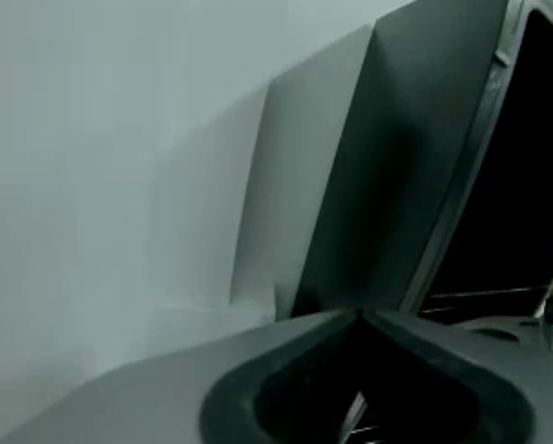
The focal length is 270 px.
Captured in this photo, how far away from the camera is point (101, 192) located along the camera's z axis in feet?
1.438

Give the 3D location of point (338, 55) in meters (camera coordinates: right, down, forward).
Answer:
(0.107, -0.318, 0.458)

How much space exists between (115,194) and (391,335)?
1.673 feet

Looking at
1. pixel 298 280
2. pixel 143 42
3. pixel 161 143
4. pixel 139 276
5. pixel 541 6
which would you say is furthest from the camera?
pixel 298 280

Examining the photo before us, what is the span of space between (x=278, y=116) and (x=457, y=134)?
1.188 ft

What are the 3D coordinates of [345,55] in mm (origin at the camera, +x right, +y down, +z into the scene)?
(122, -321, 458)

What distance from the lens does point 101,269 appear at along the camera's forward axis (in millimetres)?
485

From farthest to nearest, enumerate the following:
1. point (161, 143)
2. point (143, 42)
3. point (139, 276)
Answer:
point (139, 276) > point (161, 143) > point (143, 42)

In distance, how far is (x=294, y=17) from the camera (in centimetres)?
42.2

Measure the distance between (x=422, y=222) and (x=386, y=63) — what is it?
28.7 centimetres

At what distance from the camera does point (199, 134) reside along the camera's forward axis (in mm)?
471

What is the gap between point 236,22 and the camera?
390mm

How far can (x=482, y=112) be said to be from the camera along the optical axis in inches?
7.63

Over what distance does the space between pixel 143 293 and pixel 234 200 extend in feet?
0.970

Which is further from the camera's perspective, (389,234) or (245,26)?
(245,26)

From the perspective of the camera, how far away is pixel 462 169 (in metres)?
0.217

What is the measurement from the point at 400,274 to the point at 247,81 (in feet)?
1.257

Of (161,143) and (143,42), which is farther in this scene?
(161,143)

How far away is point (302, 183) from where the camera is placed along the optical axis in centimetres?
58.2

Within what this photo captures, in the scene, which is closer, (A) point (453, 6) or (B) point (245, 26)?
(A) point (453, 6)

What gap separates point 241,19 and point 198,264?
47.0 centimetres

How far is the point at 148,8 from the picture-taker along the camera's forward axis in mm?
358

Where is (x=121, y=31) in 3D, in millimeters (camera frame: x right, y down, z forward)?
(-249, -267, 348)
